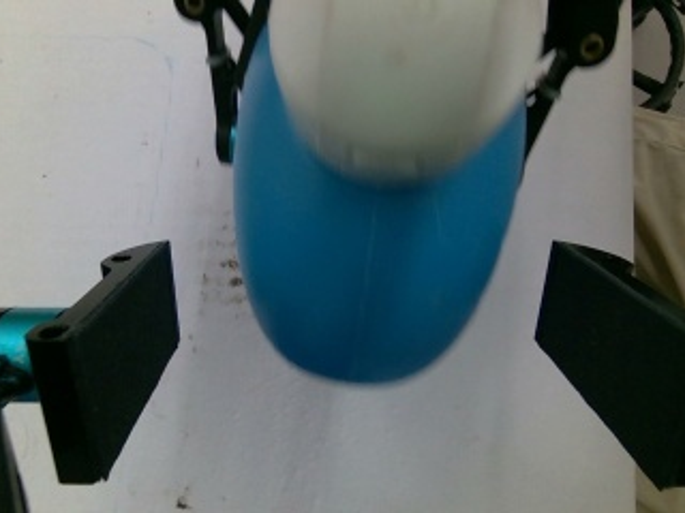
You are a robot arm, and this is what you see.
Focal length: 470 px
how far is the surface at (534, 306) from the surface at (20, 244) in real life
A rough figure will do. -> 13 inches.
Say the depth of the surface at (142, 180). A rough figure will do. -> 12 inches.
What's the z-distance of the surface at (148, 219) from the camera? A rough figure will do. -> 12 inches.
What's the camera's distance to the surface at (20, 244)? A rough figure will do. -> 11 inches.
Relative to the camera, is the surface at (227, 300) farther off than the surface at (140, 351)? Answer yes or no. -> Yes.
